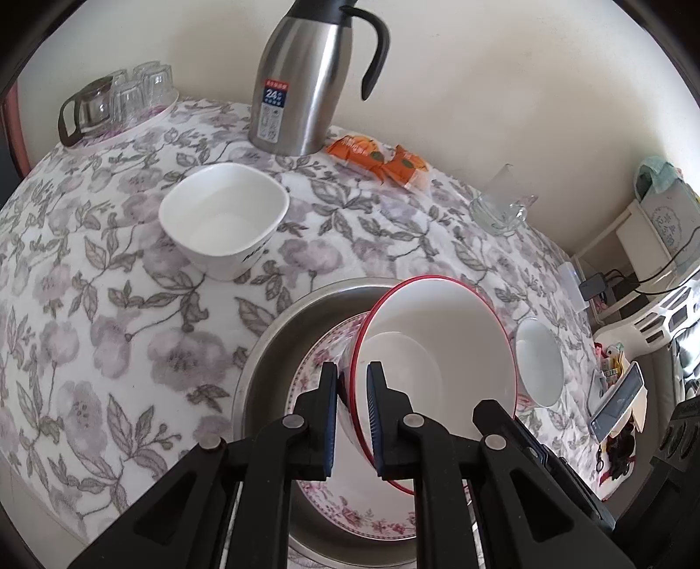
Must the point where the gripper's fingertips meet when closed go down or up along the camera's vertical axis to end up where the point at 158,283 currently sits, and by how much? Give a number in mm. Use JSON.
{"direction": "up", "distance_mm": 52}

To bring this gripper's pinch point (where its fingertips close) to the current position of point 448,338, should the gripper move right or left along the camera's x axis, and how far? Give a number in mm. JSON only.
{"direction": "right", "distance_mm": 64}

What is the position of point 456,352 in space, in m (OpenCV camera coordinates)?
(0.070, 0.033, 0.162)

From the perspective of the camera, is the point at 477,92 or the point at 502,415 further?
the point at 477,92

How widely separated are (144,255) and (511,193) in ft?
1.653

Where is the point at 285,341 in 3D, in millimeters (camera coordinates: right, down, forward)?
(-42, 27, 175)

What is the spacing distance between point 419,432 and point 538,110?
594mm

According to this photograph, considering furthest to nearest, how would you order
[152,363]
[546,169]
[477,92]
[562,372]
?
1. [546,169]
2. [477,92]
3. [562,372]
4. [152,363]

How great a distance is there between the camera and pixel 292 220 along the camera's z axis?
294 mm

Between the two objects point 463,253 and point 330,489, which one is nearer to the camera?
point 330,489

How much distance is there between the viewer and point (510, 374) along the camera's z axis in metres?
0.136

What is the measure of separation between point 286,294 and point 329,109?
27.8cm

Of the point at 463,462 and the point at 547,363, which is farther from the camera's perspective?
the point at 547,363

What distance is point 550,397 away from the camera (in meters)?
0.245

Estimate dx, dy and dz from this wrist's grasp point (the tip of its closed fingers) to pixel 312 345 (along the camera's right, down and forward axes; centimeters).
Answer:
(-2.5, -0.4, 5.0)

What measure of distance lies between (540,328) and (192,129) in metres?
0.603

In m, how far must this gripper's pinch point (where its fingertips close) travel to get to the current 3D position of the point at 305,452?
0.064

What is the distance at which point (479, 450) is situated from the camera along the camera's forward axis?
2.52 inches

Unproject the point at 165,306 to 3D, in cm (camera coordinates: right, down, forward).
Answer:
(-16.9, 0.5, 20.6)

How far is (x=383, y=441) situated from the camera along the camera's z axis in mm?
71

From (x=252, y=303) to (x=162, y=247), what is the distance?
0.397 feet

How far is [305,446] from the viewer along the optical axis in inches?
2.77

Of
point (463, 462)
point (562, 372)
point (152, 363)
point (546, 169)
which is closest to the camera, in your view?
point (463, 462)

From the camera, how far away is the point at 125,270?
203 mm

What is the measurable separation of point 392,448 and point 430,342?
110 millimetres

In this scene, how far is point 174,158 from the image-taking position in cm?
28.5

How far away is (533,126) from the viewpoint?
14.01 inches
